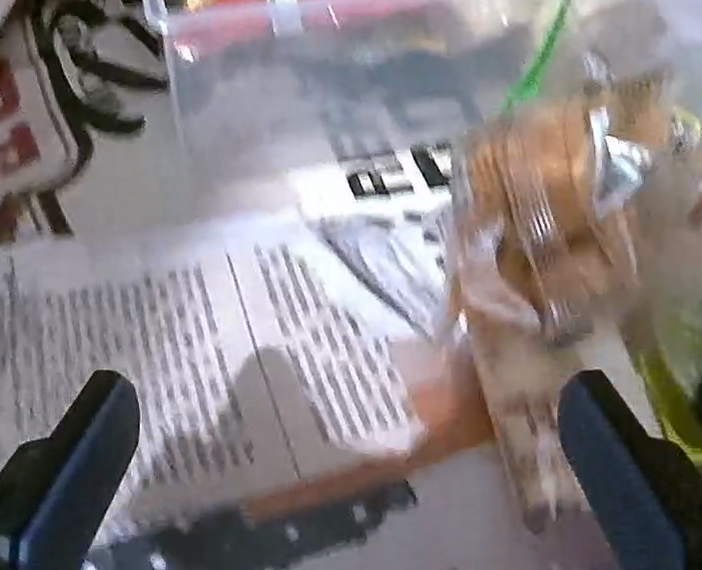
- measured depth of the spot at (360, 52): 18.4 cm
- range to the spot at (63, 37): 24.3 cm
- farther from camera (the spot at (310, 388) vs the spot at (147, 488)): the spot at (310, 388)
